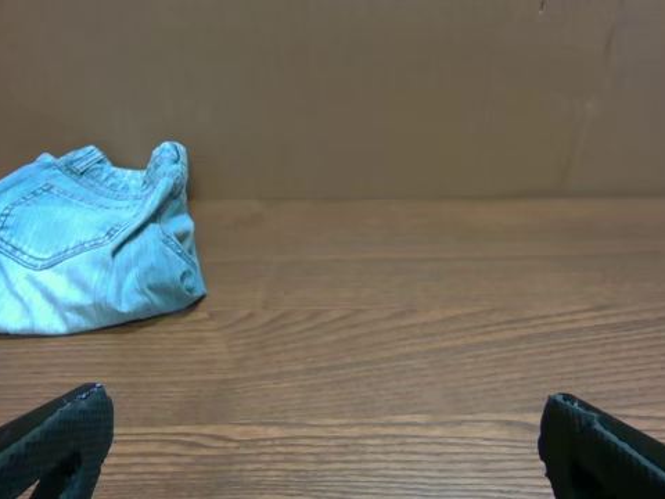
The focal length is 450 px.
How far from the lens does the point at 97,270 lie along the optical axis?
36.8cm

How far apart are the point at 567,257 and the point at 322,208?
0.299 metres

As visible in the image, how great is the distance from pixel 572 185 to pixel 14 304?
0.683 m

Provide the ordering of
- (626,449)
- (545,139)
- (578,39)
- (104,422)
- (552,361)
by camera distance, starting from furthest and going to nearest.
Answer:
(545,139) → (578,39) → (552,361) → (104,422) → (626,449)

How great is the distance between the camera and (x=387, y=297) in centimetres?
42.6

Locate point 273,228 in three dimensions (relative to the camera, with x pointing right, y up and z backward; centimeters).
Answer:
(-7.2, 2.6, -54.8)

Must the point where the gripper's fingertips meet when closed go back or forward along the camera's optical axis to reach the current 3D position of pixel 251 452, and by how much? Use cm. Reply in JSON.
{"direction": "forward", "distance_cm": 18.3}

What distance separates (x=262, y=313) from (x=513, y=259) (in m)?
0.279

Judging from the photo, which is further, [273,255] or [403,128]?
[403,128]

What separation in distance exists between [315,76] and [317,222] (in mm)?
173

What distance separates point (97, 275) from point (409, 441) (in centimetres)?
27.4

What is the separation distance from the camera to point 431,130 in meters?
0.581

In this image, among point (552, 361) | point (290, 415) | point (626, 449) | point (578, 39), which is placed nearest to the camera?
point (626, 449)

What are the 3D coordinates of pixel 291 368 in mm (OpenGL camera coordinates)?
(-31, -90, -343)

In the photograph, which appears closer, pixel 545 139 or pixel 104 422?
pixel 104 422

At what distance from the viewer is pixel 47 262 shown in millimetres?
380

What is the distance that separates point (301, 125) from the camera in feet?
1.850

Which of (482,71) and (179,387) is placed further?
(482,71)

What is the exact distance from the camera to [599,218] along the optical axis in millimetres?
589

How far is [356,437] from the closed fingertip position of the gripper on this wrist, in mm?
213

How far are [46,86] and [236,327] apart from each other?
0.387 metres

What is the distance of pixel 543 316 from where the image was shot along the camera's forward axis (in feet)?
1.322

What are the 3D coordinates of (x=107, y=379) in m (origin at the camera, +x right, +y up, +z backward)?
(-0.166, -0.095, -0.327)

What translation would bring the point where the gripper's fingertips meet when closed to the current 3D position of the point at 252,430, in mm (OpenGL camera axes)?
(-51, -84, -198)

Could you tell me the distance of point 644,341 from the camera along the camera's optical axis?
377mm

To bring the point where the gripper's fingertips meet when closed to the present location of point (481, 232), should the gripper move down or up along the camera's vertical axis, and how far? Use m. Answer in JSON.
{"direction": "up", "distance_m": 0.055}

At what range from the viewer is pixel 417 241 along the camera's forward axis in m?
0.522
